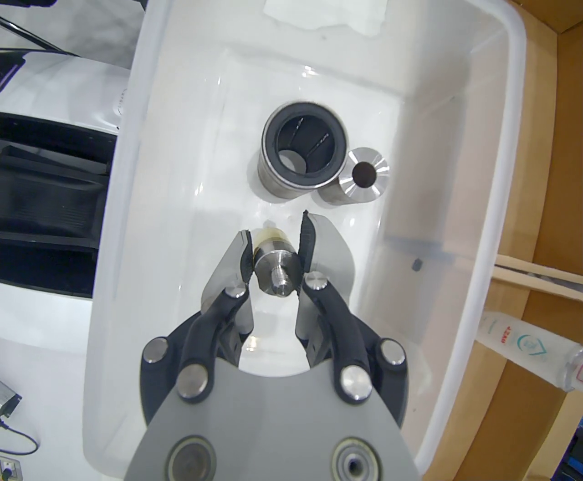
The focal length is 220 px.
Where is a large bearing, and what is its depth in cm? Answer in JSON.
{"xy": [304, 140], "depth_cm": 15.9}
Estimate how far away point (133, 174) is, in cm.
9.1
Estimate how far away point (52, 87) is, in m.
0.353
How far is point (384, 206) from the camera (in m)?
0.207
